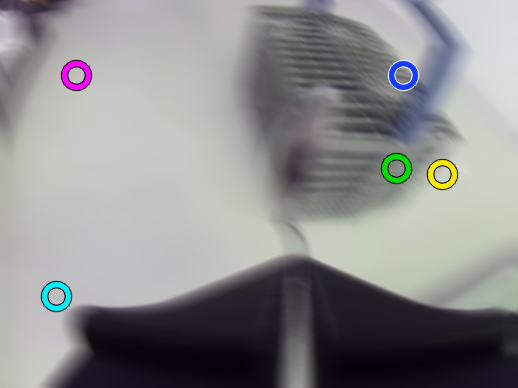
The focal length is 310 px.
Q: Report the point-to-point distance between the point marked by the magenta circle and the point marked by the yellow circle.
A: about 54.6 centimetres
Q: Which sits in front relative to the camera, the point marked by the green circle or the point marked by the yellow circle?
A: the point marked by the green circle
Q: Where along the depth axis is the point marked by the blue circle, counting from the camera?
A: about 28.1 centimetres
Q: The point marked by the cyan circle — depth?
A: about 21.9 centimetres
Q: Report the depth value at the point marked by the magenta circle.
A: about 37.4 centimetres
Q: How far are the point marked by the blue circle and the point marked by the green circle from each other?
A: about 10.9 centimetres
